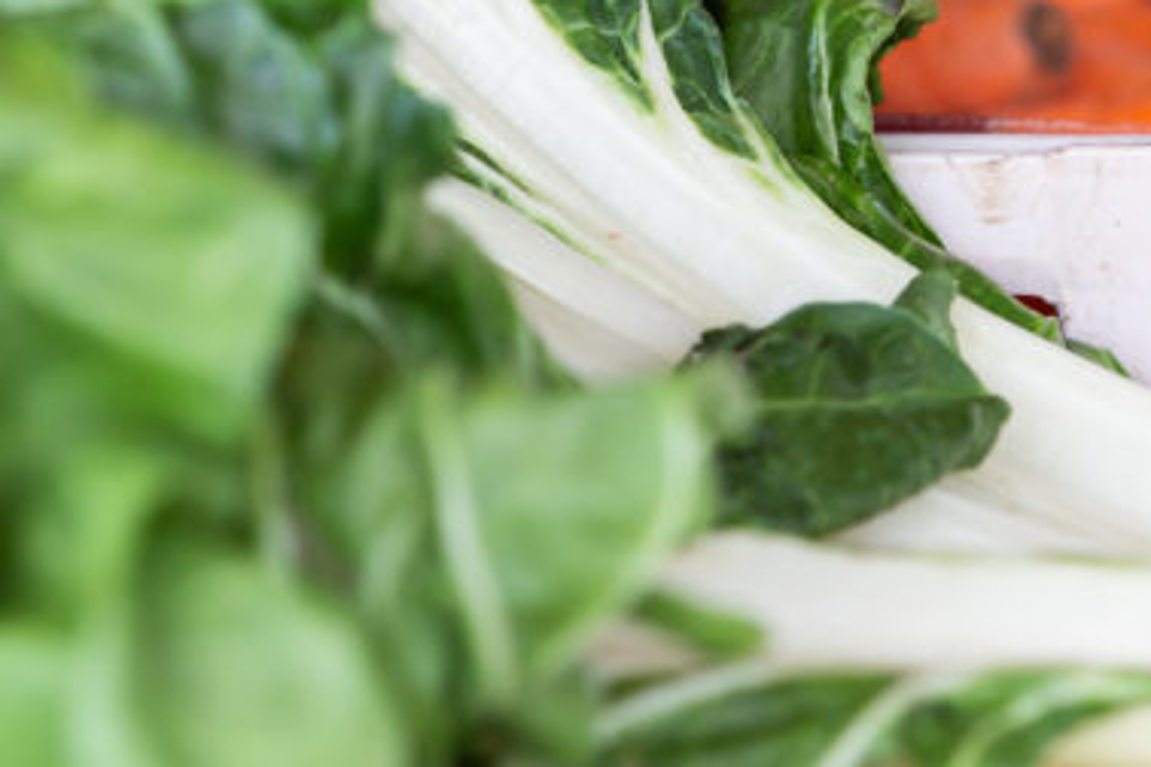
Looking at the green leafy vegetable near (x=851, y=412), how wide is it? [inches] 2.3
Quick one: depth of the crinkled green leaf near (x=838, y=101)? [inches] 38.8
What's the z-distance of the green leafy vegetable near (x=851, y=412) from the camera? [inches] 33.8
